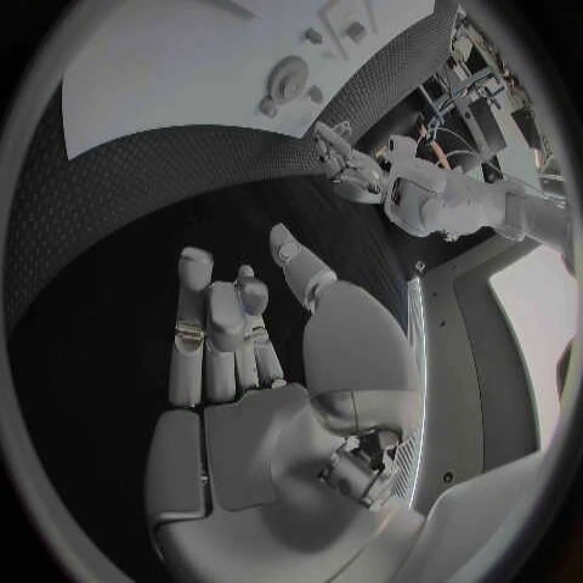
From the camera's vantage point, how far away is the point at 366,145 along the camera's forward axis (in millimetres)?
1153

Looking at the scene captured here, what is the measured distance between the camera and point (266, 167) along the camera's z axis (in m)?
0.344

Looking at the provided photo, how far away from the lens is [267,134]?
0.799 feet

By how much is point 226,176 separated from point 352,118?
403 mm

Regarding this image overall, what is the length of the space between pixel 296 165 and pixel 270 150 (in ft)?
0.615

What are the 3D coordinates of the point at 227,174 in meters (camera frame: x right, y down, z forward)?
(-0.111, -0.176, 0.268)

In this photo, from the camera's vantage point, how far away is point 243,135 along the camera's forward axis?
21.0 centimetres

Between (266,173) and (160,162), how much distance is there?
0.910ft

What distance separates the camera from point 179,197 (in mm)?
217

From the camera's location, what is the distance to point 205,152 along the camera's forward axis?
7.38 inches

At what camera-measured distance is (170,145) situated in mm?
134

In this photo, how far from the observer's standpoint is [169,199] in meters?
0.203

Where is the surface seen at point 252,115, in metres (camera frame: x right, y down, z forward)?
(-0.049, -0.201, 0.181)

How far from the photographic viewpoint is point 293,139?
307mm

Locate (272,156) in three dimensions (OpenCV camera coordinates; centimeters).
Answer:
(-3.1, -24.2, 32.0)

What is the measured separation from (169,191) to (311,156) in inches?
16.99
